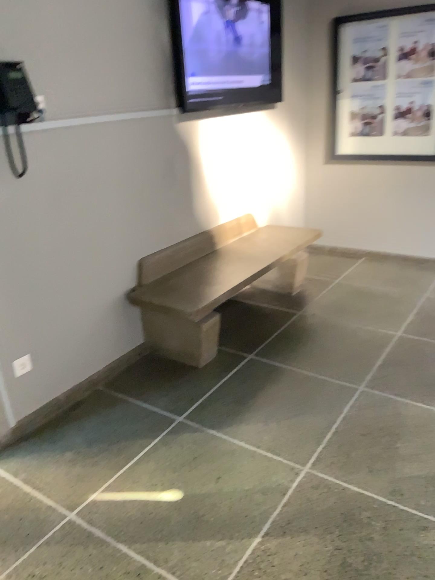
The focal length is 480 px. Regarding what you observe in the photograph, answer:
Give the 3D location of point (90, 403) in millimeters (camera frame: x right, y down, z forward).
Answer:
(-690, 621, 2619)

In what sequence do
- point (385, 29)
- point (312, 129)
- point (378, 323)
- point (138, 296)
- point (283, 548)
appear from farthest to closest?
point (312, 129), point (385, 29), point (378, 323), point (138, 296), point (283, 548)

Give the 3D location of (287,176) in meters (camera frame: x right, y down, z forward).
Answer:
(0.63, -1.01, 4.38)

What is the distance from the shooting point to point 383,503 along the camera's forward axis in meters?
1.87

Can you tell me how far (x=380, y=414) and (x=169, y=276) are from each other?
1.47 metres

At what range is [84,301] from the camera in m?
2.63

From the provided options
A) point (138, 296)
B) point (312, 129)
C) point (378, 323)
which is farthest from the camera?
point (312, 129)

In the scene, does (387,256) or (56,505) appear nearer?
(56,505)

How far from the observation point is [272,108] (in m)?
3.95

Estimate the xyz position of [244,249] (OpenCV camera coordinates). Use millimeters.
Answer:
(187, -278, 3445)

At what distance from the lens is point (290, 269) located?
3.76 m

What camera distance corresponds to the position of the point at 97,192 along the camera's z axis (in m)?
2.58

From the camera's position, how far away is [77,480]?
208cm

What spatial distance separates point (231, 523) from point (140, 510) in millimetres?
367

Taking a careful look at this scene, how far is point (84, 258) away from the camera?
2.58 meters

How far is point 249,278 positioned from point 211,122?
1.14 metres

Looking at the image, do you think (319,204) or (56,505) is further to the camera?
(319,204)

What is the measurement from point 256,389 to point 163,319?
2.18 ft

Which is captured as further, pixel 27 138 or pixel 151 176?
pixel 151 176

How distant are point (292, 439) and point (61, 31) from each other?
2161 millimetres

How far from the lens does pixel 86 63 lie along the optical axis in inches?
93.7

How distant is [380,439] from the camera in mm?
2203

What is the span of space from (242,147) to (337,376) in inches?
74.8
